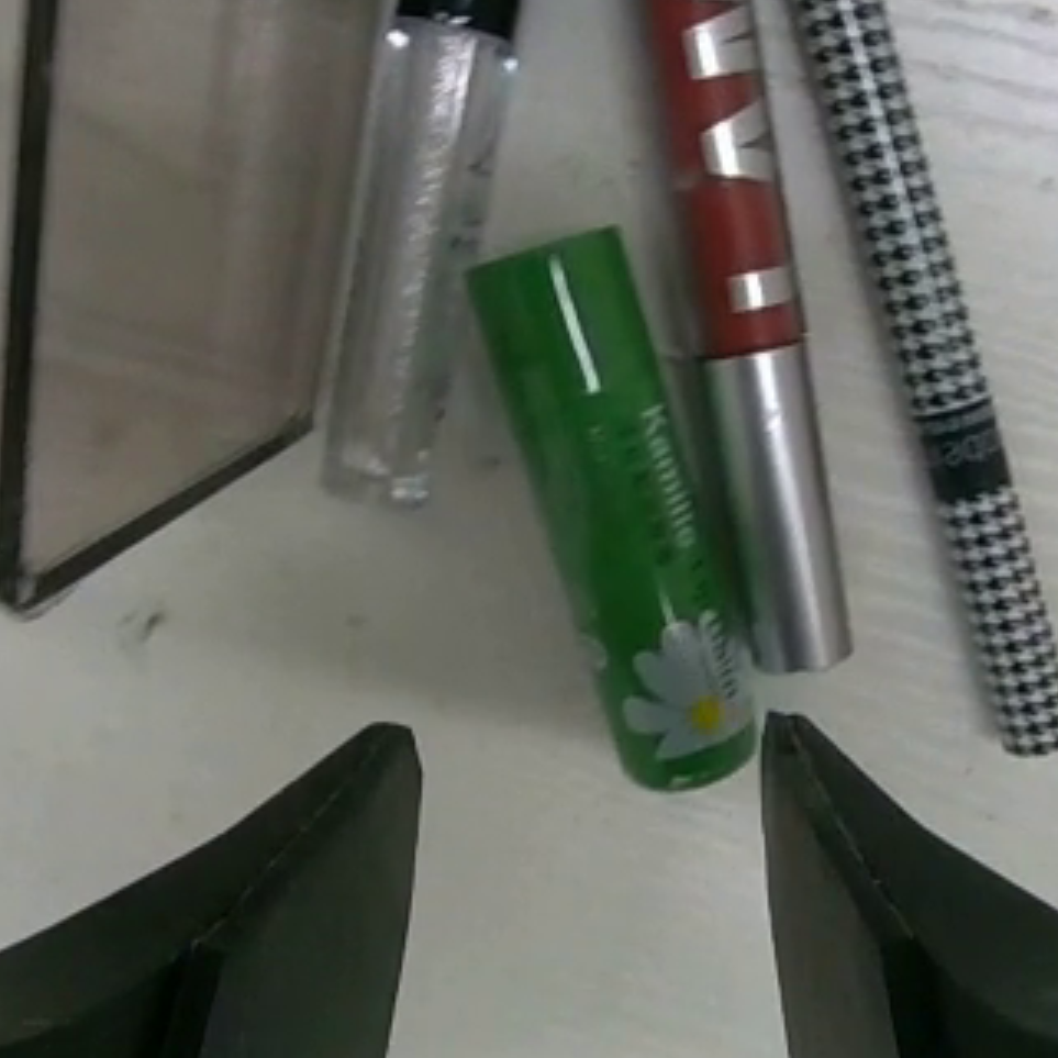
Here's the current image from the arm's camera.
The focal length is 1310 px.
> The daisy at (683, 690) stays put; if you carried the houndstooth pencil at (904, 275) there, would you move it right or left across the image?
A: left
B: right
A
> Down or up in the picture: which way must the houndstooth pencil at (904, 275) go to end up at the daisy at (683, 690)?
A: down
B: up
A
> Would the gripper, opening to 2.5 cm, be wide enough for the daisy at (683, 690)?
A: No
B: Yes
B
